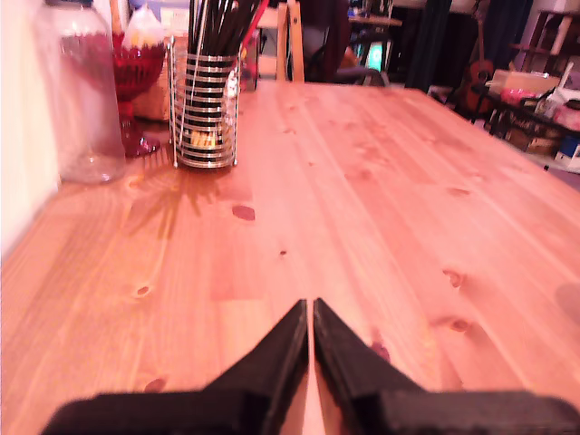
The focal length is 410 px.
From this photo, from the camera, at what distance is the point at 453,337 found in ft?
1.124

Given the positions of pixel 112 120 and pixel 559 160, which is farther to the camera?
pixel 559 160

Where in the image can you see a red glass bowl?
(137, 73)

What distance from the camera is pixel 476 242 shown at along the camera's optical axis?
1.565 feet

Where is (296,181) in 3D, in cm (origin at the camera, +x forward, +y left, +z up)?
(57.0, -0.6, 5.6)

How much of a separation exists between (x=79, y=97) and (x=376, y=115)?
603mm

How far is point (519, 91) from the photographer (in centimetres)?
251.1

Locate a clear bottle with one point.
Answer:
[80,95]

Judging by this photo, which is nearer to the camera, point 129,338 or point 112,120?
point 129,338

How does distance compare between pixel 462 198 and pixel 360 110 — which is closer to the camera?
pixel 462 198

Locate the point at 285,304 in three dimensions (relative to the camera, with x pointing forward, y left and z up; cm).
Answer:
(35.7, 0.6, -7.2)

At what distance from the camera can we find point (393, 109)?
0.944m

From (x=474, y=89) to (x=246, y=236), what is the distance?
9.594 ft

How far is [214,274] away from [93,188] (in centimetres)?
22.1

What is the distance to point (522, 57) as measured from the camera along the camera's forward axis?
342.7 centimetres

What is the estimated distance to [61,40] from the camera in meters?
0.416

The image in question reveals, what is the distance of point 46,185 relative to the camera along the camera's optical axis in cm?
46.5

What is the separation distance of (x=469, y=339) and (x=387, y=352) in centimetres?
7.6

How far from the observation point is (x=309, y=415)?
0.273 metres
